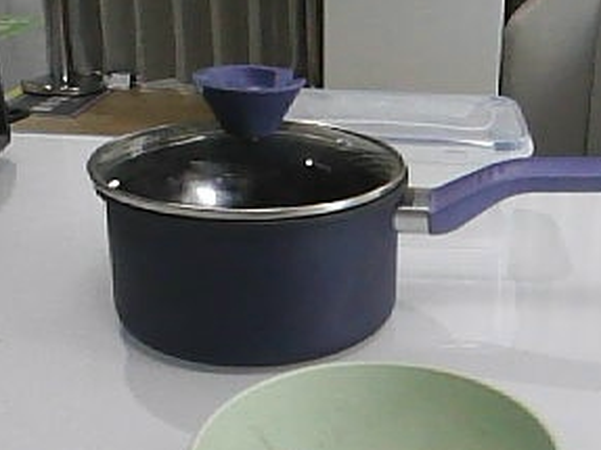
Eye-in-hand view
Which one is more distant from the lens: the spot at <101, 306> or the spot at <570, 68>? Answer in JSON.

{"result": "spot at <570, 68>"}

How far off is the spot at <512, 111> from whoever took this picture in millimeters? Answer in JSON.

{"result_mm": 758}

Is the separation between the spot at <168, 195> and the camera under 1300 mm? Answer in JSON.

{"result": true}

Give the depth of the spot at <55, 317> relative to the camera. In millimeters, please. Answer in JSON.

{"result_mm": 604}

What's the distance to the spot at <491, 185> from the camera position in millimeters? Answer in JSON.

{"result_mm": 565}

